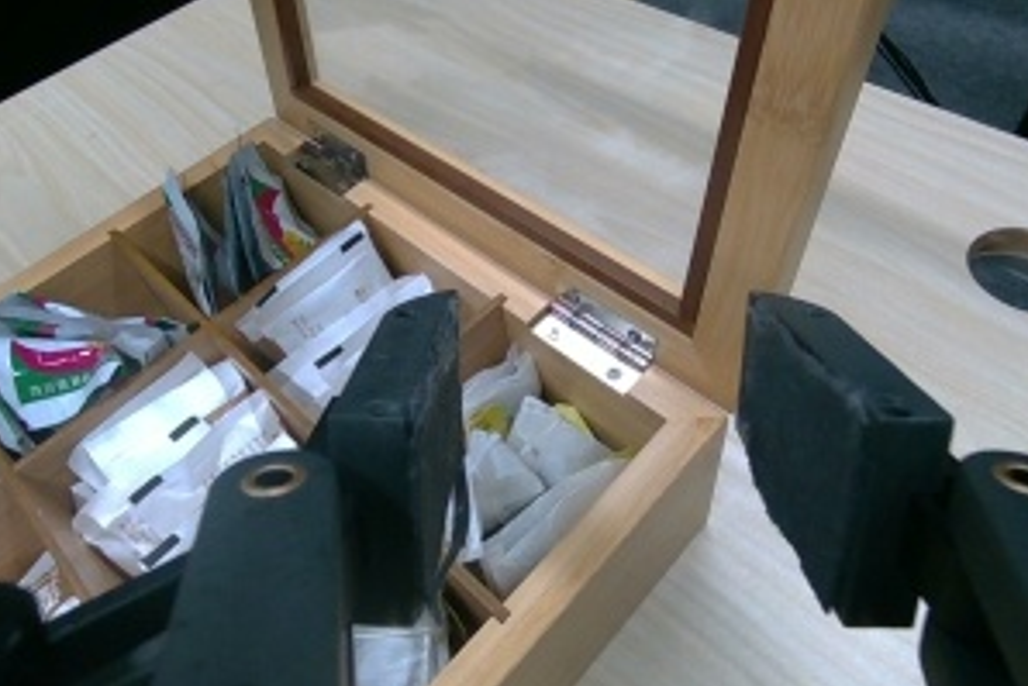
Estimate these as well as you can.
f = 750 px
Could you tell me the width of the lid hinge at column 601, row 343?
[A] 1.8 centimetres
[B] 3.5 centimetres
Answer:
A
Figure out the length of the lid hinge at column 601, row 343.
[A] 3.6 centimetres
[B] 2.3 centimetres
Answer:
A
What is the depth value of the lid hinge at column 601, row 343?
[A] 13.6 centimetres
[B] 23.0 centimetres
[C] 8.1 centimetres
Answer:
B
